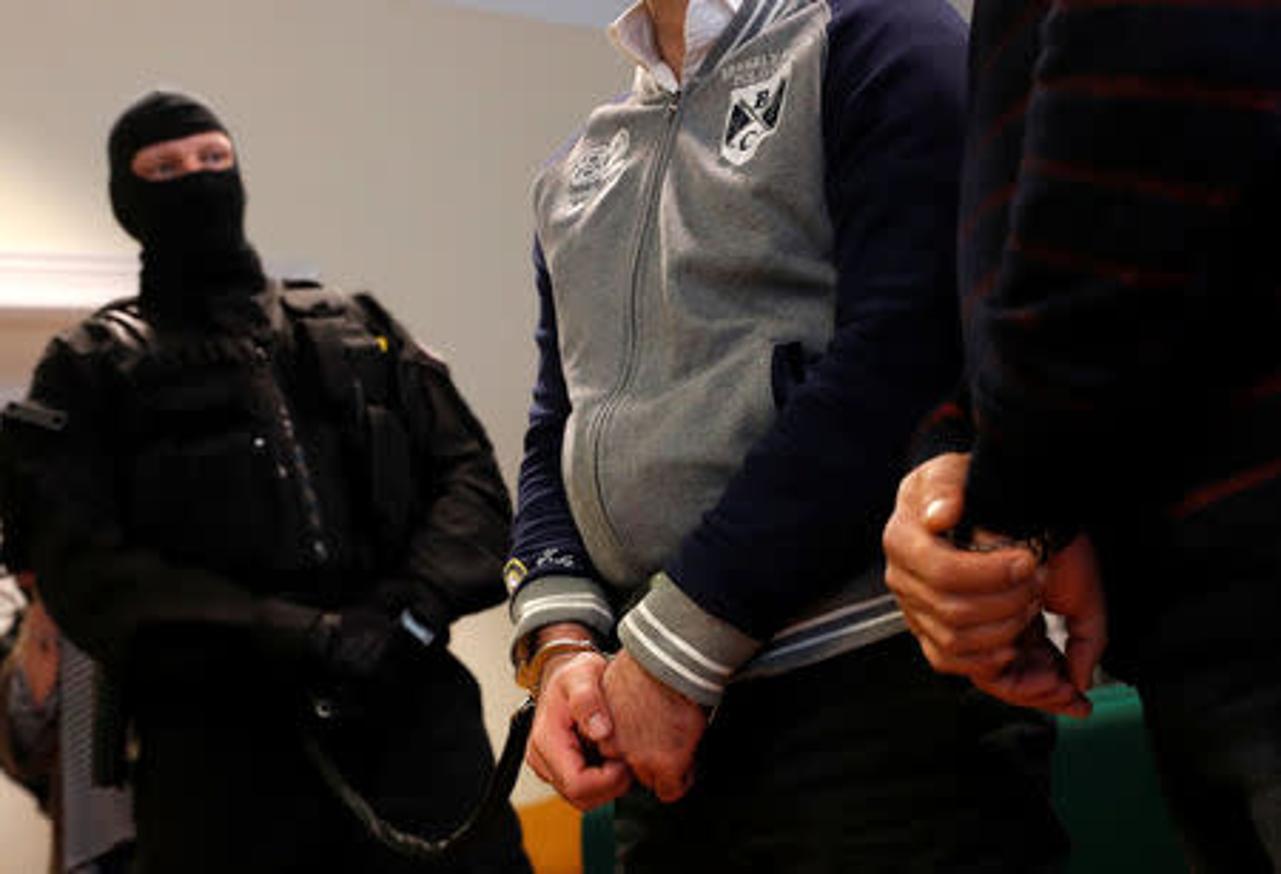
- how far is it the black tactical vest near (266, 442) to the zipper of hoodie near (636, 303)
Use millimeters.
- Around 1015 mm, point to point.
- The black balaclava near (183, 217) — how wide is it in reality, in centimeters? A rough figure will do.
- It measures about 17 cm.
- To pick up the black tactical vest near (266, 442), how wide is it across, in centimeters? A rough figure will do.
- Just about 45 cm.
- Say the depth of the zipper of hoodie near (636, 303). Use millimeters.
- Roughly 1620 mm from the viewpoint.
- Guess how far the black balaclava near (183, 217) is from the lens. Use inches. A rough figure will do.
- 103 in or so.
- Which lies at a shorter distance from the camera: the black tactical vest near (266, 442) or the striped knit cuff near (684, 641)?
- The striped knit cuff is nearer the lens.
